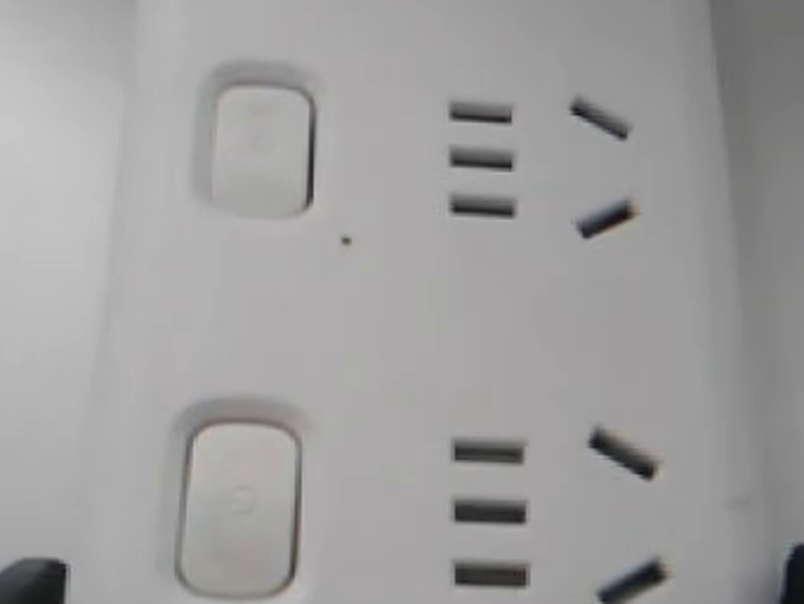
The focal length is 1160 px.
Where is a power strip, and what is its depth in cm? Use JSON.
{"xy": [425, 598], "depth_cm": 10.7}
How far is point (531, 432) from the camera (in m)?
0.114
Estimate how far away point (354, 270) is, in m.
0.119
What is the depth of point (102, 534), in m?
0.108
